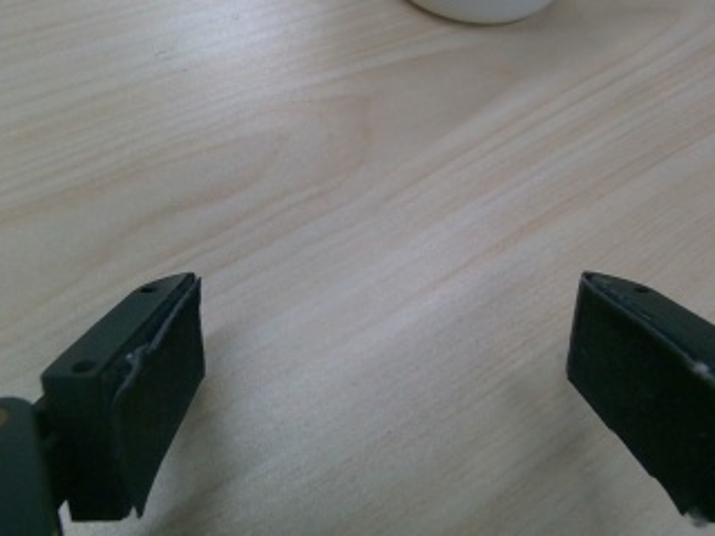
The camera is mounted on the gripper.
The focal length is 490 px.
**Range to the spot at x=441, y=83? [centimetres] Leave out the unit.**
15.9

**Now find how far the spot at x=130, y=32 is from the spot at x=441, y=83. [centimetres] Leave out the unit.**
10.3

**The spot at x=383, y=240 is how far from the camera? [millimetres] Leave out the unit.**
130

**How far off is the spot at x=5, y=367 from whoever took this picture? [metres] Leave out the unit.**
0.105

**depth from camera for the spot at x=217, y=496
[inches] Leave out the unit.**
3.9

